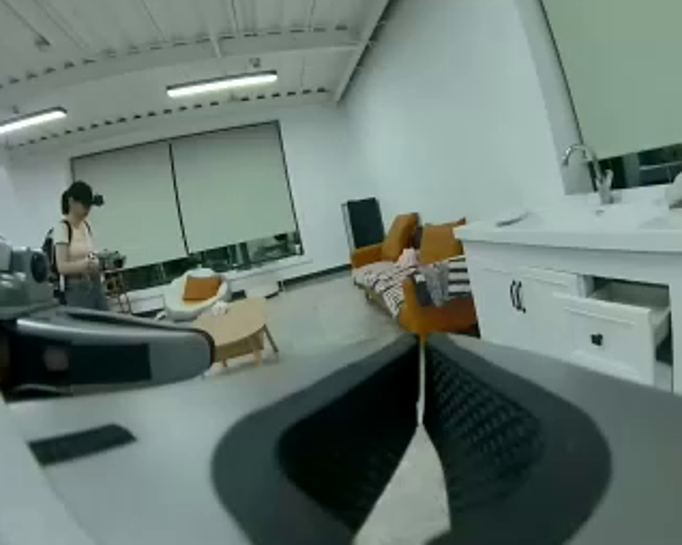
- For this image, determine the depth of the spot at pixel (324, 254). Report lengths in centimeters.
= 506.8
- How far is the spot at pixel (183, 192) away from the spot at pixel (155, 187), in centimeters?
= 46.4
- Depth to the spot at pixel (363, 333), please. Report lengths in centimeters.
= 274.9
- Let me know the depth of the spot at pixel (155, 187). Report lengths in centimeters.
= 479.3
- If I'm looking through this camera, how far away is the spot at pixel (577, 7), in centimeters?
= 88.0
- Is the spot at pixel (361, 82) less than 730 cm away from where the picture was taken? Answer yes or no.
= Yes.
